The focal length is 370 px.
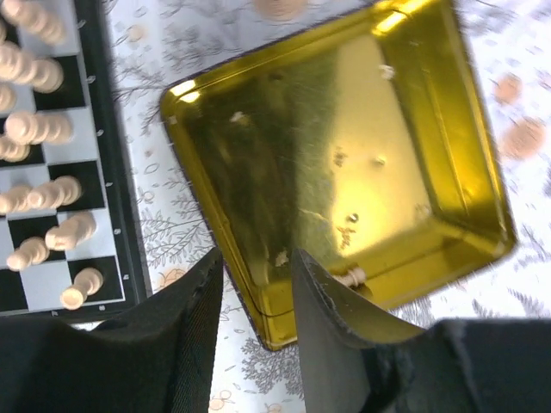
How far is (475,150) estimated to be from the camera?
9.30 inches

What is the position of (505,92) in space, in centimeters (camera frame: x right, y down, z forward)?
(16.3, -8.1, 27.0)

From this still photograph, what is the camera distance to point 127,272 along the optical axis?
244 mm

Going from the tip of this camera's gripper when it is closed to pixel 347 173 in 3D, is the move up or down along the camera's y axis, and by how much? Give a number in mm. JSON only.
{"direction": "up", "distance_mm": 43}

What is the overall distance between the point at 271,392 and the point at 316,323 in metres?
0.24

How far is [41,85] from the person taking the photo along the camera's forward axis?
20.5 cm

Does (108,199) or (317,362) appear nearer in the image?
(317,362)

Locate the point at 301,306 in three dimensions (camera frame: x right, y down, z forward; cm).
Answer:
(0.8, 2.9, 10.9)

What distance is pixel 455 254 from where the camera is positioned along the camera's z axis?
255mm

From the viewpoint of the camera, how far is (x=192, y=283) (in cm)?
10.2

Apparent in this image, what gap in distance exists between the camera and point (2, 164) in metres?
0.22

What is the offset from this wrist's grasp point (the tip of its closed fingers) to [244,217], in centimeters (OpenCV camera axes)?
(-1.4, -1.2, 11.0)

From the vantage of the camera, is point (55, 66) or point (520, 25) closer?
point (55, 66)

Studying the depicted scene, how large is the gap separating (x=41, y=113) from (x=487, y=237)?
294mm

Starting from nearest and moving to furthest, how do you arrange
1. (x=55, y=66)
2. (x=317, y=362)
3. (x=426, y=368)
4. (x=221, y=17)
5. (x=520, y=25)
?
(x=426, y=368) → (x=317, y=362) → (x=55, y=66) → (x=221, y=17) → (x=520, y=25)

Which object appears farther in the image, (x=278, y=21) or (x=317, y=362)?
(x=278, y=21)

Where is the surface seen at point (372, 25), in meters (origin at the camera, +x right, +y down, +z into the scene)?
(0.063, -0.119, 0.248)

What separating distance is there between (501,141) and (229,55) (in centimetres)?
20.4

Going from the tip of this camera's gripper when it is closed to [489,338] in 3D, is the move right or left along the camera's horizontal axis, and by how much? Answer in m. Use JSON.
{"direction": "right", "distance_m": 0.026}

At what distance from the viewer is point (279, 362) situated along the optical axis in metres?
0.29

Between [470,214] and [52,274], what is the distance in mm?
283

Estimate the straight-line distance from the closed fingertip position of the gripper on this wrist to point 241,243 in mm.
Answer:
114

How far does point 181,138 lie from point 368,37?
140 millimetres

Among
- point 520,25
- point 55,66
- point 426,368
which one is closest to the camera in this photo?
point 426,368

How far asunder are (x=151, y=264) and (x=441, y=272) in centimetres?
19.7

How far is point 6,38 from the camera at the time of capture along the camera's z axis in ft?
0.69

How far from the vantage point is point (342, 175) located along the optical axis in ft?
0.87
